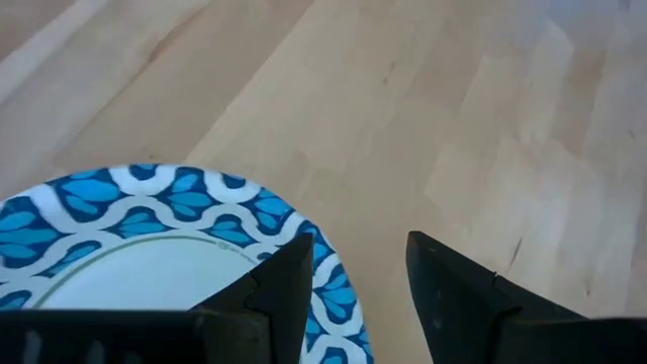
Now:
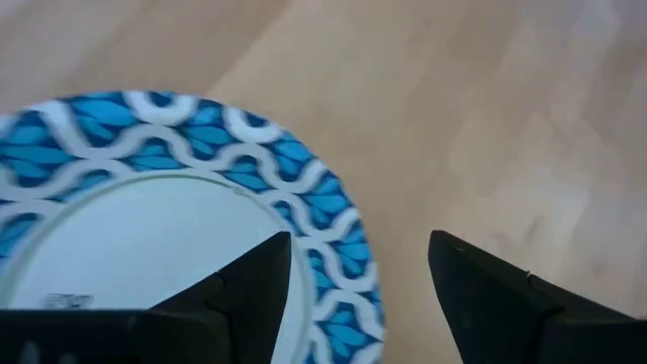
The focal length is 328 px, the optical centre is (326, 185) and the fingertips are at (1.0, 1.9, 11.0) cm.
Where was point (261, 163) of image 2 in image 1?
[243, 220]
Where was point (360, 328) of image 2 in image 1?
out of view
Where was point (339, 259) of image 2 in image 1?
[324, 305]
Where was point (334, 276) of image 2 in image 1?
[321, 322]
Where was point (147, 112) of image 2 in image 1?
[130, 186]
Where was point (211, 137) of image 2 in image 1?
[193, 201]
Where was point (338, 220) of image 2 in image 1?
[321, 268]
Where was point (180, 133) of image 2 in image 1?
[163, 201]
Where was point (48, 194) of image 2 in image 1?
[40, 270]
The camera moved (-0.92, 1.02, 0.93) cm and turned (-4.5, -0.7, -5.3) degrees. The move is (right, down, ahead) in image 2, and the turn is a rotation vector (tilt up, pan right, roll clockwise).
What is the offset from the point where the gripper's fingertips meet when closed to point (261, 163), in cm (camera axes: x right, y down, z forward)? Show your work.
Match in image 1: (243, 220)
Lens distortion: small
Corrected for the turn = (243, 220) rotated by (4.5, 0.7, 5.3) degrees = (246, 187)
Disparity in y = 187 - 163 = 24 px
Pixels from centre = 187 - 185 = 2 px
Depth = (focal length * move down - pixels from centre * move ahead) / disparity = (328 * 1.02 - 2 * 0.93) / 24 = (334.56 - 1.86) / 24 = 332.7 / 24 = 13.9 cm
Right of the camera = (x - centre x) * depth / focal length = (261 - 326) * 13.9 / 328 = -2.8 cm
Down from the camera = (y - centre y) * depth / focal length = (163 - 185) * 13.9 / 328 = -0.9 cm
Offset = (right, down, depth) - fingertips = (-2.8, -0.9, 13.9) - (1.0, 1.9, 11.0) = (-3.8, -2.8, 2.9) cm
Between the fingers? no
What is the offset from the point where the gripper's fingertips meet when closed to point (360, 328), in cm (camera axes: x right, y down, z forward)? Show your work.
Match in image 1: out of view, so can't triangulate
Estimated depth ~ 15.1 cm
Right of the camera = (x - centre x) * depth / focal length = (360 - 326) * 15.1 / 328 = 1.6 cm
Down from the camera = (y - centre y) * depth / focal length = (328 - 185) * 15.1 / 328 = 6.6 cm
Offset = (right, down, depth) - fingertips = (1.6, 6.6, 15.1) - (1.0, 1.9, 11.0) = (0.6, 4.7, 4.1) cm
Between the fingers? no
